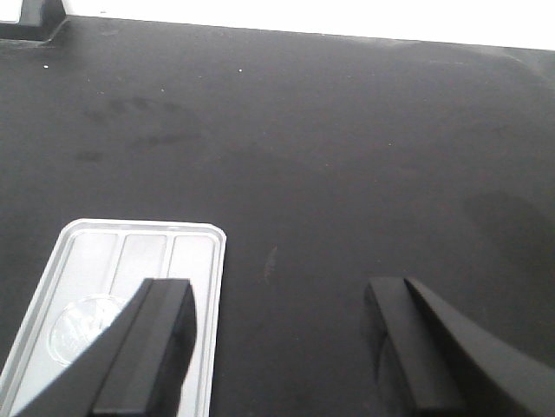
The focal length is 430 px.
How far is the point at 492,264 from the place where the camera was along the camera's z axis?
0.413 m

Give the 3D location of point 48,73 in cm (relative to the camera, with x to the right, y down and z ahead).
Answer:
(-29.6, -15.7, 56.8)

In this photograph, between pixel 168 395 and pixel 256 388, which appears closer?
pixel 168 395

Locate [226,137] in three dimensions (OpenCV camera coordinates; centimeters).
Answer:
(-5.8, -6.6, 50.8)

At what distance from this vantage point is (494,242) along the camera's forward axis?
43.2 centimetres

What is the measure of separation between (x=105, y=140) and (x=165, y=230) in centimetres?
15.6

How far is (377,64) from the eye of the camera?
0.654 metres

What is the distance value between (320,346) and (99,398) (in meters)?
0.295

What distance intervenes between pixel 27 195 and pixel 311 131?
316 millimetres

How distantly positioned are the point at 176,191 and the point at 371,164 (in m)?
0.222

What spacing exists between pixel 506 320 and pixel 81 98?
52.0cm

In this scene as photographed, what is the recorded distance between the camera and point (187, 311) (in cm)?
10.4

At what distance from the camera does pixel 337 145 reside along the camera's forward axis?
1.694 ft

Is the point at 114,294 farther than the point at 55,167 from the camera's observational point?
No

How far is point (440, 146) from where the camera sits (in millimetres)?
530

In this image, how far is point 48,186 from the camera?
435 mm

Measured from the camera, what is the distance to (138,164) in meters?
0.465

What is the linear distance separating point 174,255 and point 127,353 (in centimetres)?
31.1

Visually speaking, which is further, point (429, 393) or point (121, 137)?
point (121, 137)

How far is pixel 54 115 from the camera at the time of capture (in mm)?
512

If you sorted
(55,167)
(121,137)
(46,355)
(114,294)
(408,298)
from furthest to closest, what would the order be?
(121,137) > (55,167) > (114,294) > (46,355) > (408,298)

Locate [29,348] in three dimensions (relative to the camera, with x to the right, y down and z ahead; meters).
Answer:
(-0.180, 0.113, 0.318)

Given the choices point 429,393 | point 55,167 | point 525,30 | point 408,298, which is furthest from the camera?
point 525,30
